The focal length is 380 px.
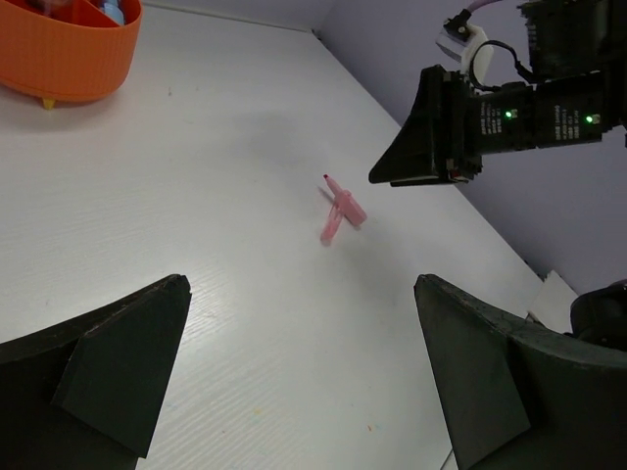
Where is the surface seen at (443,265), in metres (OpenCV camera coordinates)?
(0.183, 0.036, 0.551)

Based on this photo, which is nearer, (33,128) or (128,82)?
(33,128)

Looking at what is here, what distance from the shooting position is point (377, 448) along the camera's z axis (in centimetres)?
32.8

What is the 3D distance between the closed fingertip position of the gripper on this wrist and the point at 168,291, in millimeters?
49

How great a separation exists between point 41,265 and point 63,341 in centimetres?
24.2

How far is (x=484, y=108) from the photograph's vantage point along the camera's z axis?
1.128 feet

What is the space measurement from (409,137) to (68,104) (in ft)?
1.12

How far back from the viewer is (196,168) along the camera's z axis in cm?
41.5

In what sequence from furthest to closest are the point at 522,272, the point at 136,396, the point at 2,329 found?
the point at 522,272 → the point at 2,329 → the point at 136,396

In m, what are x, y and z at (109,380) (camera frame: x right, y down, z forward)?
(-0.051, 0.035, 0.094)

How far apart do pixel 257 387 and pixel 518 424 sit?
25.9 cm

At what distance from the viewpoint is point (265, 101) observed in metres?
0.57

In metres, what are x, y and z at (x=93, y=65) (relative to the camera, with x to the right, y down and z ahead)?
(-0.203, -0.160, 0.346)

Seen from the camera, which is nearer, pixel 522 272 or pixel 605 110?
pixel 605 110

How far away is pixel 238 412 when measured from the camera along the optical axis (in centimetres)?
28.7

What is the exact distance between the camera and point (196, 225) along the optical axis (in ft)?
1.22

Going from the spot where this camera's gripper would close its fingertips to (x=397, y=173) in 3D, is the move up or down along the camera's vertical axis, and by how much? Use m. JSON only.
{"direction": "up", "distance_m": 0.085}

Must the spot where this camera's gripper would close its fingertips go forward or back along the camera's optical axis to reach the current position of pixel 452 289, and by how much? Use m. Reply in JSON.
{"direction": "back", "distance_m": 0.029}

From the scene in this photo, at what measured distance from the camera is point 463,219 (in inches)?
26.55

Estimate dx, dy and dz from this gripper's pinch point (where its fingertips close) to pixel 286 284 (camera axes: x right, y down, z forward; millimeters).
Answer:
(-24, 28, 234)

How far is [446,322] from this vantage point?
11.8 cm

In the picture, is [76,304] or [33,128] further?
[33,128]

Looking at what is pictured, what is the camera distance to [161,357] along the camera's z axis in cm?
12.4

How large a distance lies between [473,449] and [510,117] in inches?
12.32

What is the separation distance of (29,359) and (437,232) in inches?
23.04

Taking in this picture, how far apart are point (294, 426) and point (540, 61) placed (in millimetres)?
348

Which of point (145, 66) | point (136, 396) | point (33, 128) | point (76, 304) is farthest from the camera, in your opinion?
point (145, 66)
